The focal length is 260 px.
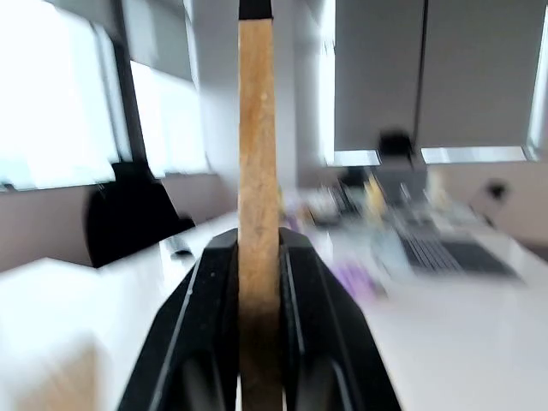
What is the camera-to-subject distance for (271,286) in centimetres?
7.4

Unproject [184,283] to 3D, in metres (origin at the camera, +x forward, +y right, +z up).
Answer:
(0.064, -0.020, -0.016)

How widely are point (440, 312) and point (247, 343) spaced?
0.58 m

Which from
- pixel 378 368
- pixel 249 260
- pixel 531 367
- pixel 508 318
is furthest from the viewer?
pixel 508 318

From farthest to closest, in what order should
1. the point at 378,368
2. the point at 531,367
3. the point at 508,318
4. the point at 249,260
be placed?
the point at 508,318 > the point at 531,367 > the point at 249,260 > the point at 378,368

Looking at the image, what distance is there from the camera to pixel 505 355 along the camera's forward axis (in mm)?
396

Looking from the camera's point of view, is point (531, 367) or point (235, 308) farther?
point (531, 367)

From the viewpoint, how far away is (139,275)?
2.403 ft

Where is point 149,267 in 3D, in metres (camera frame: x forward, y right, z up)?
(0.777, -0.350, -0.140)

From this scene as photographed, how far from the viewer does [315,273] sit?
6.5 cm

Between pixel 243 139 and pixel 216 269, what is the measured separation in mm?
42

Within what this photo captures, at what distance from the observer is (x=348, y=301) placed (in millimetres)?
61

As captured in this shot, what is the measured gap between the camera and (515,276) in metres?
0.63

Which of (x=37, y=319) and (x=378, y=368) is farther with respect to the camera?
(x=37, y=319)

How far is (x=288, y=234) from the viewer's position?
85 millimetres

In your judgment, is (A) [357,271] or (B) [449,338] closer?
(B) [449,338]

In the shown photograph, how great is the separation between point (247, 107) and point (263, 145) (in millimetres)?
13

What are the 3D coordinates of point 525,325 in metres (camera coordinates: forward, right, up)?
(0.458, 0.462, -0.188)

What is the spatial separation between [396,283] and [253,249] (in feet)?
2.13

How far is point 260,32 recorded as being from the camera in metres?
0.09

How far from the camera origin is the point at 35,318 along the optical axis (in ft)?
1.78

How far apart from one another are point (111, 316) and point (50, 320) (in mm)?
121

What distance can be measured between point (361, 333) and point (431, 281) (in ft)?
2.30
